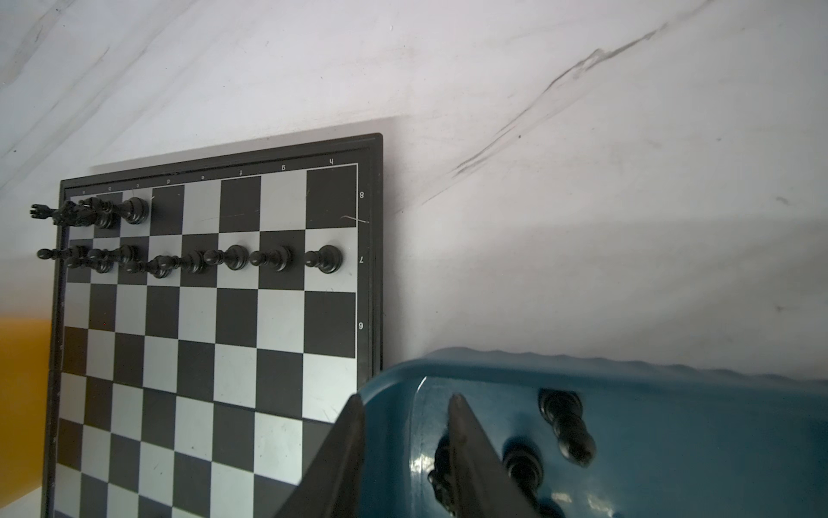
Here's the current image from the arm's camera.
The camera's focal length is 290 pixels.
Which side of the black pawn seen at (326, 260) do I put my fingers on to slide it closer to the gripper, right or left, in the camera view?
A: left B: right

A

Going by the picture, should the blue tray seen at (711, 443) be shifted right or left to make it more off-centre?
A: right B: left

A

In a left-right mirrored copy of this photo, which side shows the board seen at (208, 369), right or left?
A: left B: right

B

